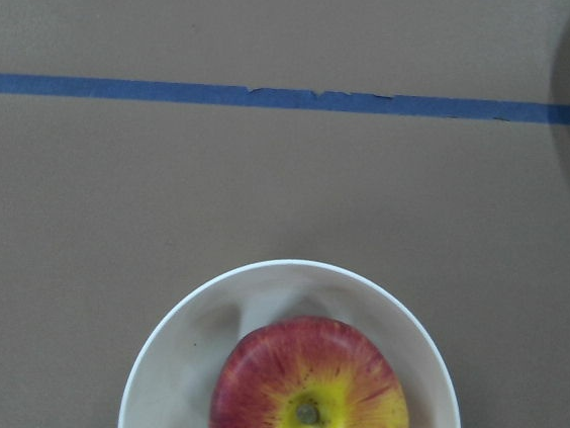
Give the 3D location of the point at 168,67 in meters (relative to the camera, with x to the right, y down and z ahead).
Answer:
(-0.055, -0.069, 0.222)

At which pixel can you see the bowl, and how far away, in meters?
(165, 370), 0.184 meters

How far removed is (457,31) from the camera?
0.225 meters

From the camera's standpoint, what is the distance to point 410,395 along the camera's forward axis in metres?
0.185

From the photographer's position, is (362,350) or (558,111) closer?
(362,350)

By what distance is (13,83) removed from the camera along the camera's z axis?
0.728 feet

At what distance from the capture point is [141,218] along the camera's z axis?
0.704 ft

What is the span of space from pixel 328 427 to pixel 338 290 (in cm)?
5.1

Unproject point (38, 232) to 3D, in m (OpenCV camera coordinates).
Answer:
(-0.112, 0.008, 0.214)

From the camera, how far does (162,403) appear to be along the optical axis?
0.610 feet

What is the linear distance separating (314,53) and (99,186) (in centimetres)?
11.8

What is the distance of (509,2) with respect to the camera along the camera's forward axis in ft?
0.743

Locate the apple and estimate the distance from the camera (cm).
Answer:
(309, 393), 17.1 cm

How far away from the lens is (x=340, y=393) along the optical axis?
17.1 cm

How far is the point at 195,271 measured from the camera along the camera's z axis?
8.34 inches

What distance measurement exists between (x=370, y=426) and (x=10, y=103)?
0.694 ft

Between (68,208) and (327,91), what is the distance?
0.432 feet

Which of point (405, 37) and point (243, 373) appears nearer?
point (243, 373)
